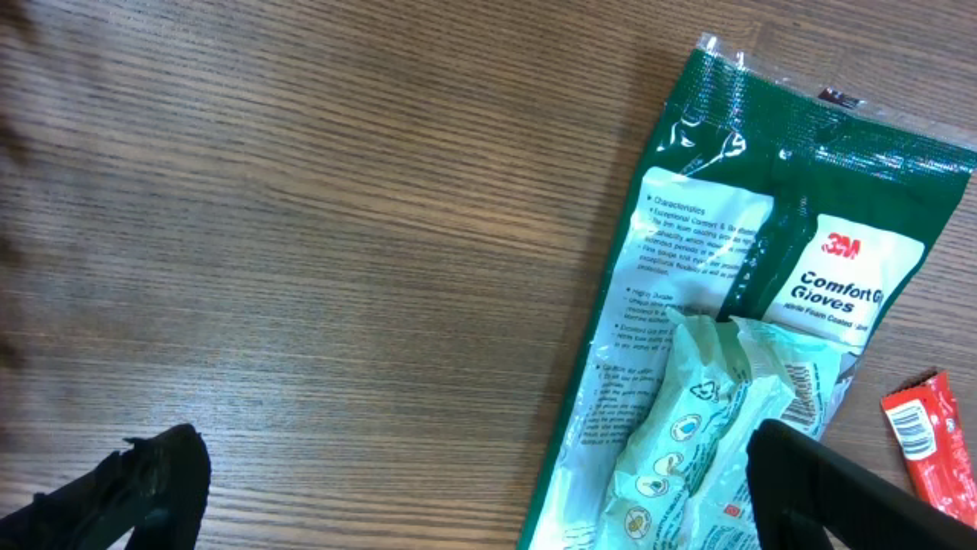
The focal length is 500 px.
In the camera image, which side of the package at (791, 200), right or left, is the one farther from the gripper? Right.
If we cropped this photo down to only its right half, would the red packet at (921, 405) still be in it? Yes.
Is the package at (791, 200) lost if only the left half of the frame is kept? Yes.
